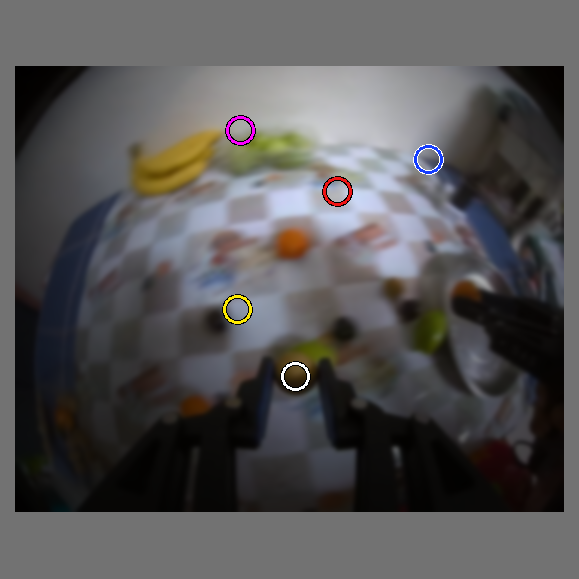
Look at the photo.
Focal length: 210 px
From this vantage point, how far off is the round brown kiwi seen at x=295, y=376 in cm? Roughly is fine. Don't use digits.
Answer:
Eleven centimetres.
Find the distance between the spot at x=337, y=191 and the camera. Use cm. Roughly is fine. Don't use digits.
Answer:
Thirty-two centimetres.
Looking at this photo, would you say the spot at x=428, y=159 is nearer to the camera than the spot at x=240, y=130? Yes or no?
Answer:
No.
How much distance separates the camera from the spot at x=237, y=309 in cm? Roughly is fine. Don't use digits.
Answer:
Twenty-five centimetres.
